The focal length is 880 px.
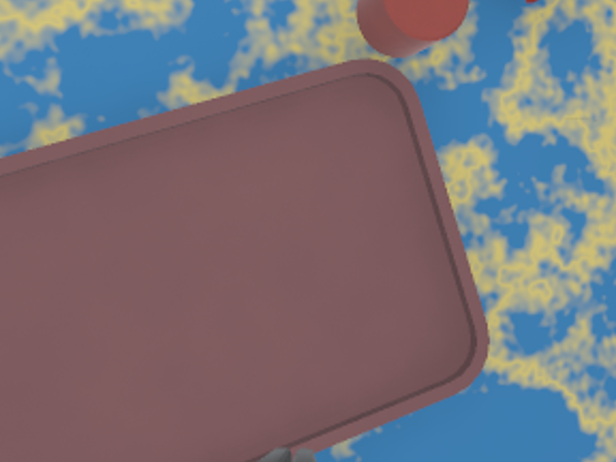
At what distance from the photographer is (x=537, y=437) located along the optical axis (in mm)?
404

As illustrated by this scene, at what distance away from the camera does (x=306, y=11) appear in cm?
37.8

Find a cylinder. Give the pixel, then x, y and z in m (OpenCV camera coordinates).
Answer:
[413,3], at (0.042, -0.089, 0.345)

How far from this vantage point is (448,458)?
0.394 meters

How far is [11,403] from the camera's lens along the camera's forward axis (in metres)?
0.352

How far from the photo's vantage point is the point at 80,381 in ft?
1.172

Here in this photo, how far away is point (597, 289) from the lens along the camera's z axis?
410 mm

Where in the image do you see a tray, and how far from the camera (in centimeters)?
(159, 309), 36.3 centimeters
